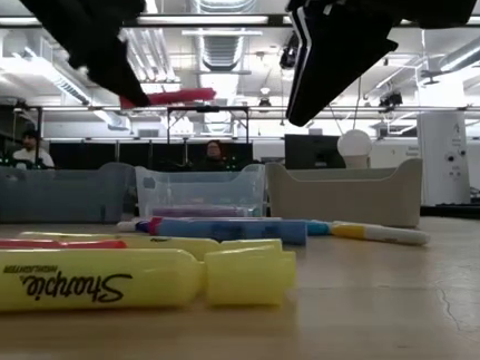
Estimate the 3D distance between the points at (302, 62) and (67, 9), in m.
0.268
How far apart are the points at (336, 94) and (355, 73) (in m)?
0.017
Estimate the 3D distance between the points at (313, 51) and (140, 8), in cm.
28.4
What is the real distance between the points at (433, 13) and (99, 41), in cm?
27.7
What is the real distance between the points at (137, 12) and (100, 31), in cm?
13.2
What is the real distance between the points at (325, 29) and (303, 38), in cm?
4.3
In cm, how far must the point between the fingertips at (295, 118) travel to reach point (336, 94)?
3.5
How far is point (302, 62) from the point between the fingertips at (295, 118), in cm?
4.0
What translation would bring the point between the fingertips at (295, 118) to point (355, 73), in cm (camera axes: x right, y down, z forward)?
2.9, -2.4, -3.5
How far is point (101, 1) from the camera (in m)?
0.397
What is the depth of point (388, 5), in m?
0.197
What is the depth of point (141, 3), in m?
0.413
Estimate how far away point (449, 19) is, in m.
0.151
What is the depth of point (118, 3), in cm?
40.4
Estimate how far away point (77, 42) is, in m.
0.334
